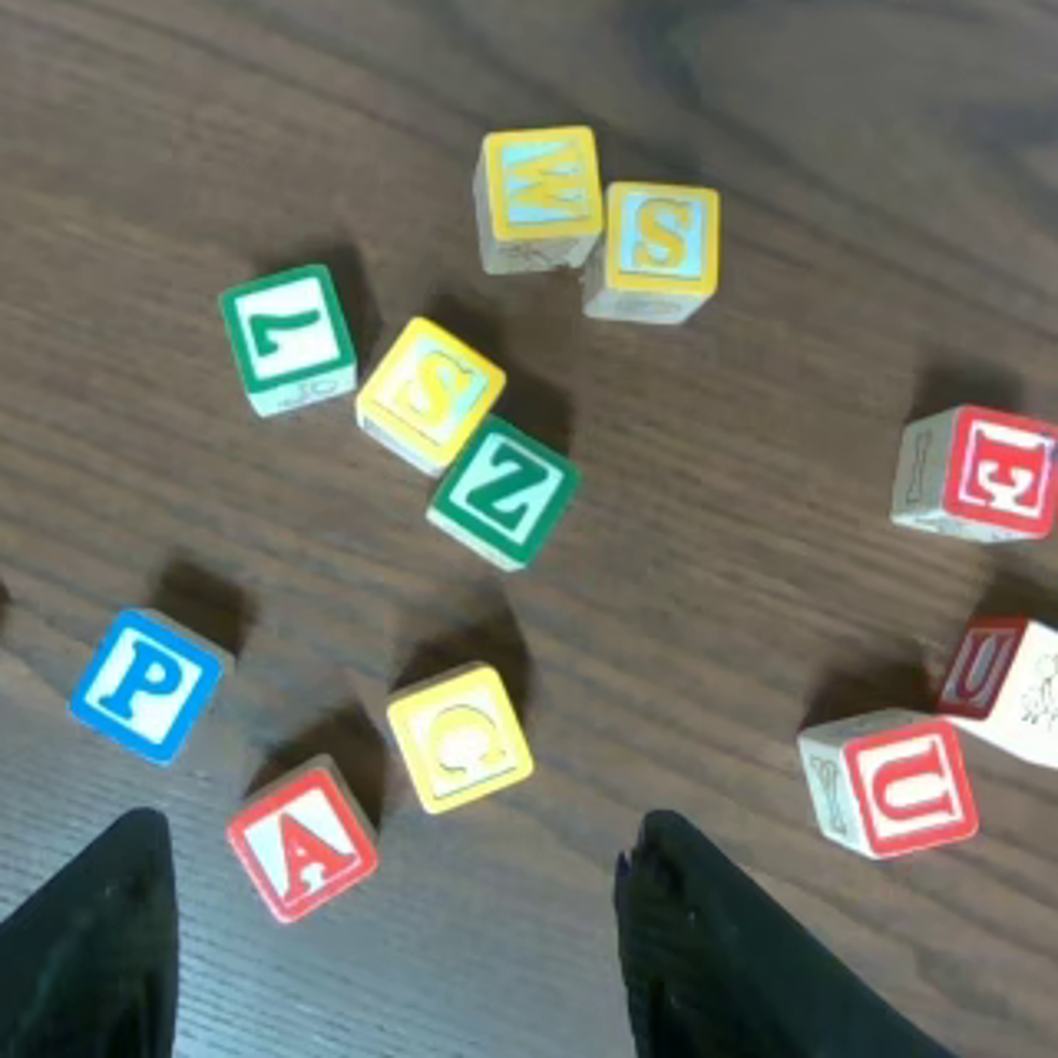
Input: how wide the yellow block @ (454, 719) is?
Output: 1.2 in
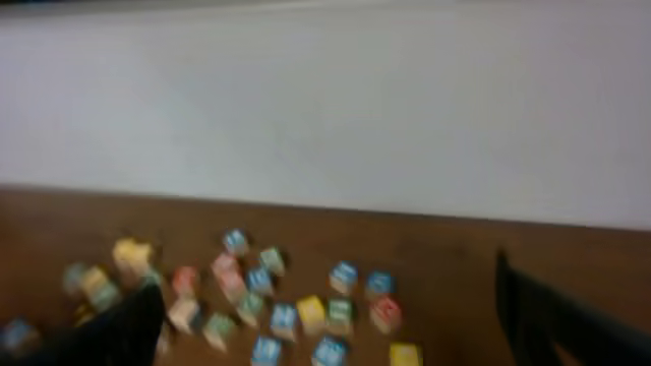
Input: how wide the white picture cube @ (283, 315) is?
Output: 1.4 in
